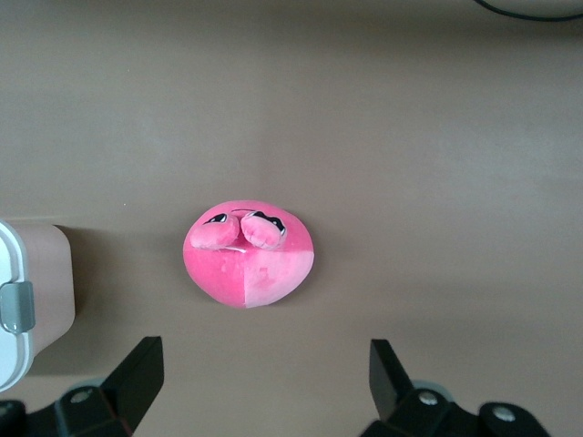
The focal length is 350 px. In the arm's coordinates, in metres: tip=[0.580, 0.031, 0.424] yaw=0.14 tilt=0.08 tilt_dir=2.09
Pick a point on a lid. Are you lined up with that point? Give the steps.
Lid: at (16, 298)
Spot straight below the gripper: (290, 254)
Gap right in the image ≈ -0.337 m
Gap up in the image ≈ -0.042 m
Image right, in the arm's axes = (cos(yaw), sin(yaw)) = (cos(0.14), sin(0.14)) = (0.990, 0.140)
Image up, in the arm's axes = (-sin(yaw), cos(yaw)) = (-0.140, 0.990)
Move = gap right * image right + gap up * image up = -0.337 * (0.990, 0.140) + (-0.042) * (-0.140, 0.990) = (-0.328, -0.089) m
New position = tip + move = (0.580, 0.031) + (-0.328, -0.089) = (0.252, -0.058) m
Length of the move = sqrt((-0.328)^2 + (-0.089)^2) = 0.340 m
Lined up (within 0.02 m)? 0.340 >= 0.02, so no
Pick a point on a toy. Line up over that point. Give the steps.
Toy: at (248, 250)
Spot straight below the gripper: (290, 254)
Gap right in the image ≈ -0.052 m
Gap up in the image ≈ 0.011 m
Image right, in the arm's axes = (cos(yaw), sin(yaw)) = (cos(0.14), sin(0.14)) = (0.990, 0.140)
Image up, in the arm's axes = (-sin(yaw), cos(yaw)) = (-0.140, 0.990)
Move = gap right * image right + gap up * image up = -0.052 * (0.990, 0.140) + 0.011 * (-0.140, 0.990) = (-0.053, 0.004) m
New position = tip + move = (0.580, 0.031) + (-0.053, 0.004) = (0.527, 0.035) m
Length of the move = sqrt((-0.053)^2 + 0.004^2) = 0.053 m
Already lined up (within 0.02 m)? 0.053 >= 0.02, so no
